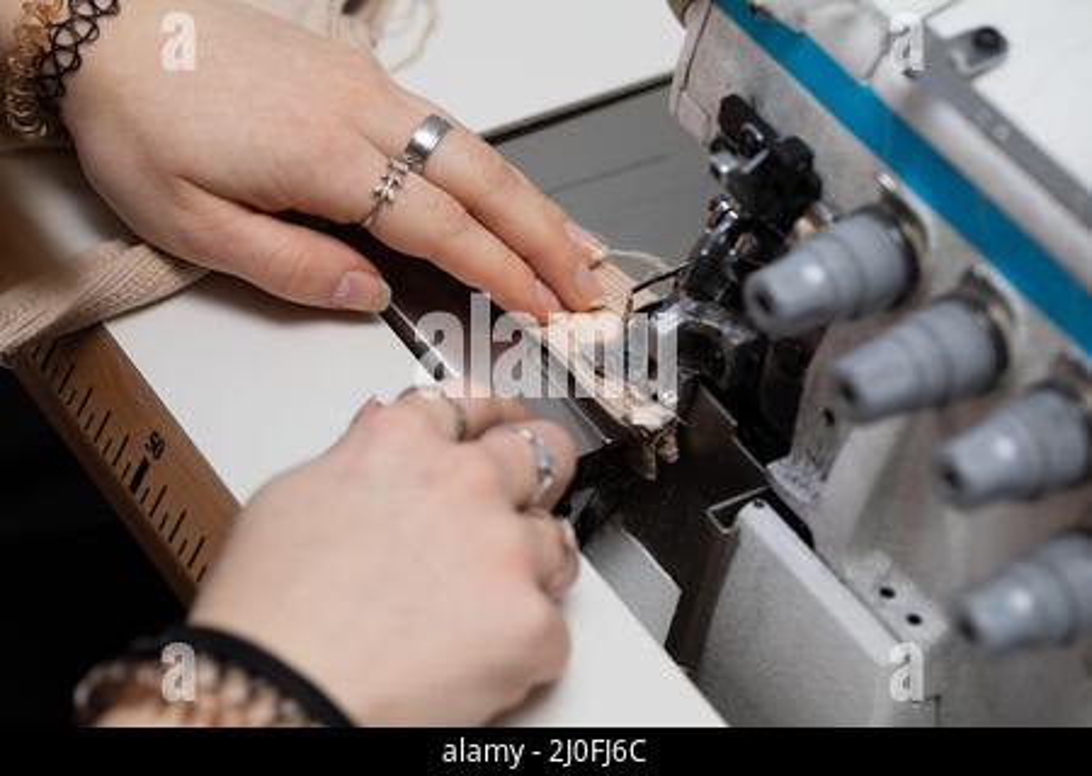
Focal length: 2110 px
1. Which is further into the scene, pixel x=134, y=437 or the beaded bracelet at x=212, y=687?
pixel x=134, y=437
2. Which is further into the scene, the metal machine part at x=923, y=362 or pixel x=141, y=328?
pixel x=141, y=328
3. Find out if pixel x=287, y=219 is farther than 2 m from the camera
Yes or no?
no
